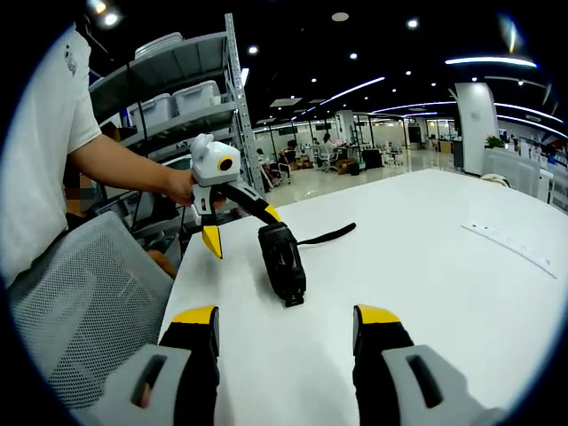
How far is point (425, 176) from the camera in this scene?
0.66 m

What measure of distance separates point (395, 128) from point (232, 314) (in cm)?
656.9

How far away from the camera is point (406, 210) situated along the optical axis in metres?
0.40

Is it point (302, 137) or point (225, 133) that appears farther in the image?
point (302, 137)

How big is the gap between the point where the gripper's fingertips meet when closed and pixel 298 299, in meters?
0.10

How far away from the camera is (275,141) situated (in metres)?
5.38

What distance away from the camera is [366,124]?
4967 mm

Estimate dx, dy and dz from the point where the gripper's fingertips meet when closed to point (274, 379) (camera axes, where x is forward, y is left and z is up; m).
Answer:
(0.002, 0.015, -0.085)

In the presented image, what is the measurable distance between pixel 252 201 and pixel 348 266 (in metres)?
0.19

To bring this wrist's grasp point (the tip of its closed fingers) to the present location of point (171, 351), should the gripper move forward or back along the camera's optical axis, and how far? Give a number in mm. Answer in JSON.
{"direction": "back", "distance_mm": 75}

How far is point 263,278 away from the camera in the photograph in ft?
0.93

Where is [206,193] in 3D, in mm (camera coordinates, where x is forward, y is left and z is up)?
(285, 131, 42)

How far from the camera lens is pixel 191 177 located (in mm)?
303

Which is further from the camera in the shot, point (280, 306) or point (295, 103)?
point (295, 103)

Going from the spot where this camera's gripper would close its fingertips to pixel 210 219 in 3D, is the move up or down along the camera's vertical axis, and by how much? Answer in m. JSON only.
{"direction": "up", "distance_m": 0.062}

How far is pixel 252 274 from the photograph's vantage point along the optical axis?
296 millimetres

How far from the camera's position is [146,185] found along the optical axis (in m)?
0.28

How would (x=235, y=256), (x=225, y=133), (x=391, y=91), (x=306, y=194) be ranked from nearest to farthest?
(x=235, y=256) < (x=225, y=133) < (x=306, y=194) < (x=391, y=91)

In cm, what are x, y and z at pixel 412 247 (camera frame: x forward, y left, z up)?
(26.5, -21.1, -4.6)

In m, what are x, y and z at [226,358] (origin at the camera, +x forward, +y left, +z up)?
(0.154, 0.064, -0.148)

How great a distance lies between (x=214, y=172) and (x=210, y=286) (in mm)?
186

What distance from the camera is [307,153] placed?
548.5 centimetres

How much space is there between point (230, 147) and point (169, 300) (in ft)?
0.91

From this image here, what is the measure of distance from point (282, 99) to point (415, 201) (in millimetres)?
5292

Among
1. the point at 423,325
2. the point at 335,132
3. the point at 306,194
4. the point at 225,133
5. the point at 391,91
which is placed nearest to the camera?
the point at 423,325

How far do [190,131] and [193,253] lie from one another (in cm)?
110.3
